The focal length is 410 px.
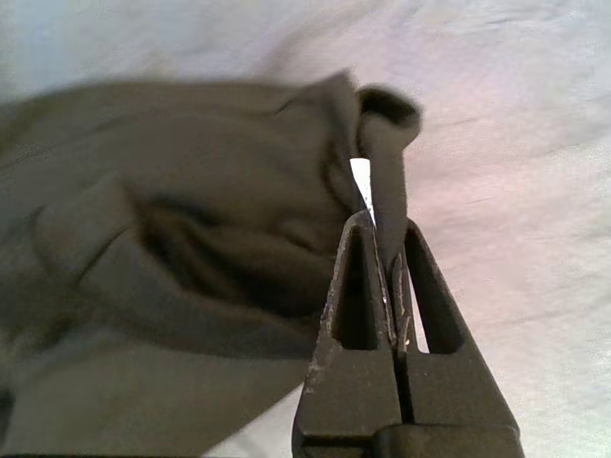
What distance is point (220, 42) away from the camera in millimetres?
233

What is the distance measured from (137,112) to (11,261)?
94 mm

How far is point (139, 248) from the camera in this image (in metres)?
0.209

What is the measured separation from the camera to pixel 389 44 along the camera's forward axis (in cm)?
25.0

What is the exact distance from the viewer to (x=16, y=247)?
8.34 inches

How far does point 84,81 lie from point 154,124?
0.043 meters

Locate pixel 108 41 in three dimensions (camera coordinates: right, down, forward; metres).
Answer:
(-0.103, -0.098, 0.226)

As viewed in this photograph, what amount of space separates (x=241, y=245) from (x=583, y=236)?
244mm

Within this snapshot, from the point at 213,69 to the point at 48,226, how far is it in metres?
0.115

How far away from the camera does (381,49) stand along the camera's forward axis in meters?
0.249

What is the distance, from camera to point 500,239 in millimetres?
271

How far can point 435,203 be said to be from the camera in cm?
26.1

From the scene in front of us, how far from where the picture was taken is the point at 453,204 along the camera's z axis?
263 millimetres

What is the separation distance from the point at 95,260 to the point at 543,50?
0.305m

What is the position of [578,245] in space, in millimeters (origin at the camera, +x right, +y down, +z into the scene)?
(199, 12, 281)

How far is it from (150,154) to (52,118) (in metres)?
0.050

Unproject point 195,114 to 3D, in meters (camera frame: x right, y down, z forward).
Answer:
(-0.056, -0.060, 0.220)

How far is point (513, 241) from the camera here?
273 mm
